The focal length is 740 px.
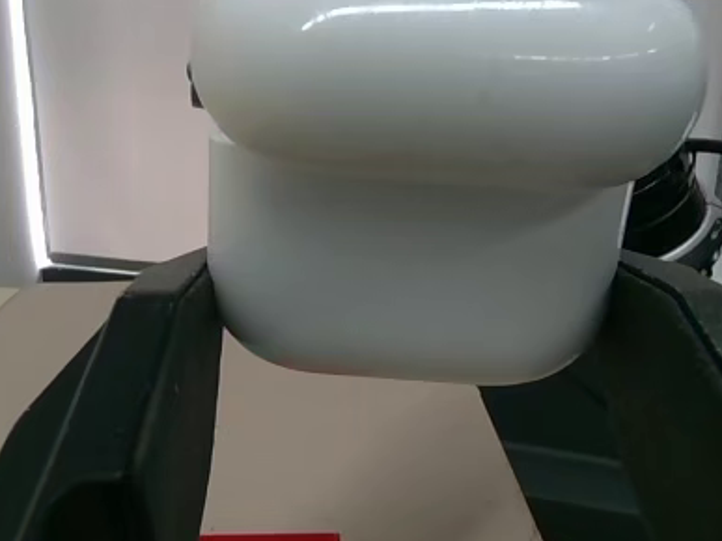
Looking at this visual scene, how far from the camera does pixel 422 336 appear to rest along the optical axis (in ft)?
0.295

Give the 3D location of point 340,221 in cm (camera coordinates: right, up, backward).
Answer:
(-0.2, 0.6, -8.4)

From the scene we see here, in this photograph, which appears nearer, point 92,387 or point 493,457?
point 92,387

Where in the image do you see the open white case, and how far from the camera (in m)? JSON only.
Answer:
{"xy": [418, 222], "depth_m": 0.084}

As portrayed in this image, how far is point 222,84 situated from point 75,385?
32 millimetres

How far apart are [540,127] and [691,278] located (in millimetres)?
29

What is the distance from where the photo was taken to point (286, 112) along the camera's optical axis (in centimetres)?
7.1

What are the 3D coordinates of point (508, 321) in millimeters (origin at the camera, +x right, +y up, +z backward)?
(17, -6, -88)

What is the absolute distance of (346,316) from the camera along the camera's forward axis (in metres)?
0.089

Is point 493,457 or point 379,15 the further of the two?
point 493,457

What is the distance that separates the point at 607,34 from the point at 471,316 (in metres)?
0.035

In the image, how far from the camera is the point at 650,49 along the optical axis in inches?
2.72

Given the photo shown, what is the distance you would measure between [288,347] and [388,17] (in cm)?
4.2

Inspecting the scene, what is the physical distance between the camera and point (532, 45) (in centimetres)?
6.8

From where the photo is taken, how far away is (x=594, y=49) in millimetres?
68

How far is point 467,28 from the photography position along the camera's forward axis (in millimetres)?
68

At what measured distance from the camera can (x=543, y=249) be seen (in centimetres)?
8.5
